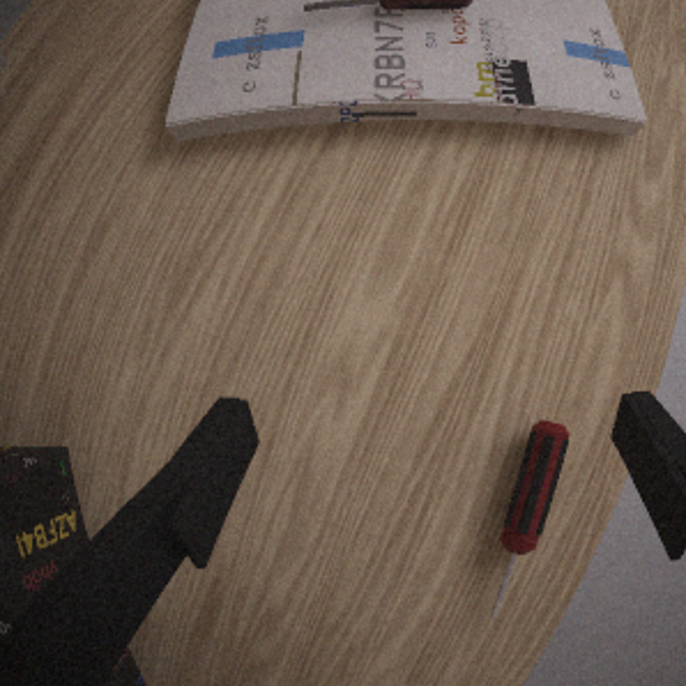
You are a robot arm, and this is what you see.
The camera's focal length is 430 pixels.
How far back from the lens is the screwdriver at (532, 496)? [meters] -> 0.141 m
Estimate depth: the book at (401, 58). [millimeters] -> 158 mm
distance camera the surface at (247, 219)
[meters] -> 0.174 m
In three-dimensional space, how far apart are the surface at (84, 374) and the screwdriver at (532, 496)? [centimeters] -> 19.9 cm
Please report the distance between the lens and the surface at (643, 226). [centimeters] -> 15.8 cm
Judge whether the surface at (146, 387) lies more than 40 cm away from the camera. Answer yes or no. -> No
